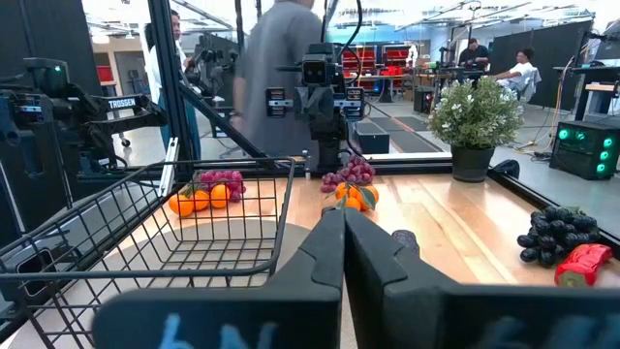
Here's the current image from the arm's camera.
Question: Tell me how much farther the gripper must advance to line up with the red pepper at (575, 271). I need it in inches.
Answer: 7.2 in along the approach axis.

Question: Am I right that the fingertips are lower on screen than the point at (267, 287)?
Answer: No.

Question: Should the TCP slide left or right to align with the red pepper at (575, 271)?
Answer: Right, judging by the image.

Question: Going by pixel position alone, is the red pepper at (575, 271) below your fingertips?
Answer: Yes.

